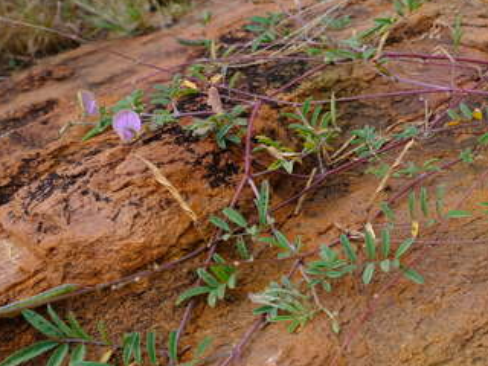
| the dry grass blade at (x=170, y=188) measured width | 0.6 centimetres |
